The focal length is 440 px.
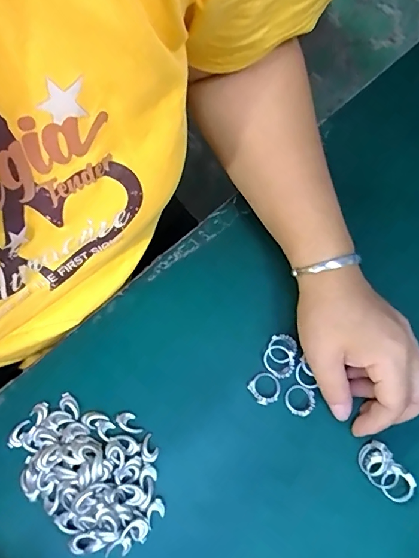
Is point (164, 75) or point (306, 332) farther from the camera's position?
point (306, 332)

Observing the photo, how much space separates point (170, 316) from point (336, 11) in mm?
1800

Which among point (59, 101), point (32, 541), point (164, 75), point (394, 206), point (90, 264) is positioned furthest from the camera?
point (394, 206)

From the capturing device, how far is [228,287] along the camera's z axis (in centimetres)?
35.9

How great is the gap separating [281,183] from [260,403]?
0.537 ft

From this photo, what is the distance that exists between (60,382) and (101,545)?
114 mm

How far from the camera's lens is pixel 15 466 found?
308 millimetres

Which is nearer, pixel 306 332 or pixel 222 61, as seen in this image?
pixel 222 61

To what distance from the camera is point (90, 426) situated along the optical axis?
316 millimetres

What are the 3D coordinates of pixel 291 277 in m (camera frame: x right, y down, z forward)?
(0.066, -0.001, 0.350)

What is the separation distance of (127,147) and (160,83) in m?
0.04

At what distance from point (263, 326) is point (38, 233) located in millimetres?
186

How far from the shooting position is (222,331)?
34.8cm

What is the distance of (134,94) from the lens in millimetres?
205

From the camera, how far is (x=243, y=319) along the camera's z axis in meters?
0.35

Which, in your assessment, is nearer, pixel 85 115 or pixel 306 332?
pixel 85 115

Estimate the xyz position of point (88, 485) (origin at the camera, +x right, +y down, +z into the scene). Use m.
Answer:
(-0.081, 0.139, 0.295)

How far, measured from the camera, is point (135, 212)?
0.845 feet

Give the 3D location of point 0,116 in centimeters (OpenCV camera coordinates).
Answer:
(-8.8, -6.9, 18.4)

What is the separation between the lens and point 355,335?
289 mm

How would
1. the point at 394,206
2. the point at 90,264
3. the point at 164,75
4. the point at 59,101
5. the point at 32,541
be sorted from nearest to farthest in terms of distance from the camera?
1. the point at 59,101
2. the point at 164,75
3. the point at 90,264
4. the point at 32,541
5. the point at 394,206

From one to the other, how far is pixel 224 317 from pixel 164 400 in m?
0.08

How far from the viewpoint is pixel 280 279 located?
1.162ft
